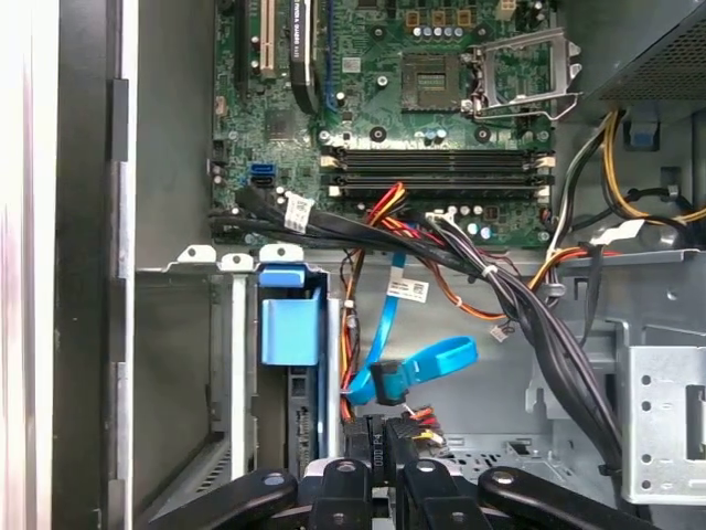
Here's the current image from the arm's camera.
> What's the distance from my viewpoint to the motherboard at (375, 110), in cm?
31.7
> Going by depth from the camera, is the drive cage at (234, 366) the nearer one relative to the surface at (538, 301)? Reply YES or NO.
YES
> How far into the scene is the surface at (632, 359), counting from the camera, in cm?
16.7
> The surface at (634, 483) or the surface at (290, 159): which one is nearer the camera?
surface at (634, 483)
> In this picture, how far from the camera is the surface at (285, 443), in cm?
17.9
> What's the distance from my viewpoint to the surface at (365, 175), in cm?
30.9
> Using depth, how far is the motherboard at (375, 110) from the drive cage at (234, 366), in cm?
21.8
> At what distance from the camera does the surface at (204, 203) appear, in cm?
30.3
